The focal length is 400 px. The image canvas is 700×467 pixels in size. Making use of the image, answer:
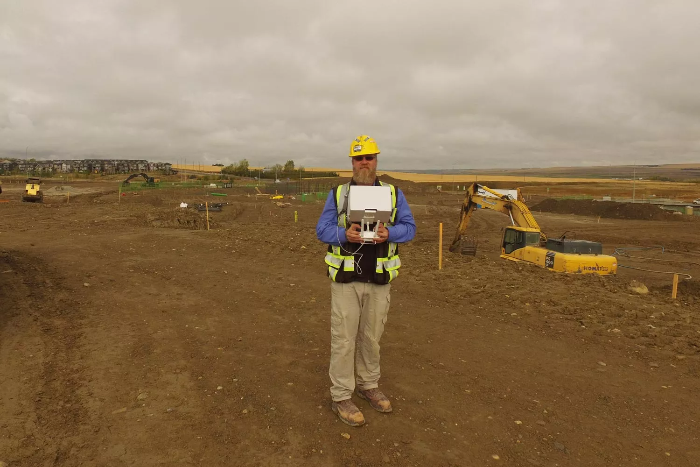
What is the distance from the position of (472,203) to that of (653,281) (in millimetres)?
6574

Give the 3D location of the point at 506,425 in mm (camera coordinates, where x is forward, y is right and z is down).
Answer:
(3797, 1475, 1814)

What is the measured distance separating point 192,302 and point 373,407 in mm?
4759

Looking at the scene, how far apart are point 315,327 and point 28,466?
3.80 meters

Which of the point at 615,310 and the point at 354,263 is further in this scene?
the point at 615,310

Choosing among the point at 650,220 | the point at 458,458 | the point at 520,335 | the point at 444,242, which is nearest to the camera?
the point at 458,458

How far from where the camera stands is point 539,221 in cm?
3381

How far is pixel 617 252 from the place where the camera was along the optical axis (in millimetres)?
19484

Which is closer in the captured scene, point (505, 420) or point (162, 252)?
point (505, 420)

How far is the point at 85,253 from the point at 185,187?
49304 millimetres

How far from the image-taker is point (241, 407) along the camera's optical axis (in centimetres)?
388

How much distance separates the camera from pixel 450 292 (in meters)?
8.88

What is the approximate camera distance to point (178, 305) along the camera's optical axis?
23.6 ft

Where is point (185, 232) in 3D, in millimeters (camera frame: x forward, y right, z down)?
(15492, -6323, -45)

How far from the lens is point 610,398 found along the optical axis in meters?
4.51

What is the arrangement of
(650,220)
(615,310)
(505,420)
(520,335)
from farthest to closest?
(650,220), (615,310), (520,335), (505,420)

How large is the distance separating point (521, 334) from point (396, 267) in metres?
3.89

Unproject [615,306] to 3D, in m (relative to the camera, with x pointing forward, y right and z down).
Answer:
(8.03, 5.30, 1.46)

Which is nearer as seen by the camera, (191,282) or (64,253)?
(191,282)

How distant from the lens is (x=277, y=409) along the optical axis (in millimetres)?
3863

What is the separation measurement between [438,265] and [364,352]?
820cm

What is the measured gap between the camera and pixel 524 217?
14.8m

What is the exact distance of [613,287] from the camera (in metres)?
10.4
